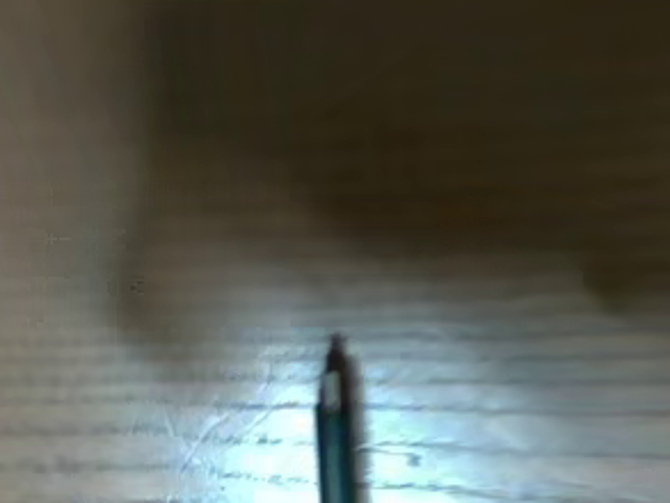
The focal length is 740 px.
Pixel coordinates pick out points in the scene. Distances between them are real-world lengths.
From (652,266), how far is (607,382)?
2.1 cm

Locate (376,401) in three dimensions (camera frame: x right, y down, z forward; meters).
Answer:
(0.007, 0.027, 0.135)

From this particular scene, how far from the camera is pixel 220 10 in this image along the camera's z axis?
0.421 ft

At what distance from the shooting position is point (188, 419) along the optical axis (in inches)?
5.47

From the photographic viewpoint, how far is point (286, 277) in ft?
0.438

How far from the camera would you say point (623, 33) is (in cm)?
12.3

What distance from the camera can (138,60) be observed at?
0.131m

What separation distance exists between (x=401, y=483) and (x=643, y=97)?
3.08 inches

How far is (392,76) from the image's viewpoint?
12.7cm

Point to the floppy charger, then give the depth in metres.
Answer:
(339, 449), 0.137 metres

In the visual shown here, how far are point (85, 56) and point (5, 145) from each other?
2.3cm

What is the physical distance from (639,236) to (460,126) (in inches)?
1.37

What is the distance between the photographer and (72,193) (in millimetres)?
135

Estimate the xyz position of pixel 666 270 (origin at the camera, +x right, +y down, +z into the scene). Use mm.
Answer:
(55, 3, 127)

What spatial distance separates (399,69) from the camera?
127 millimetres
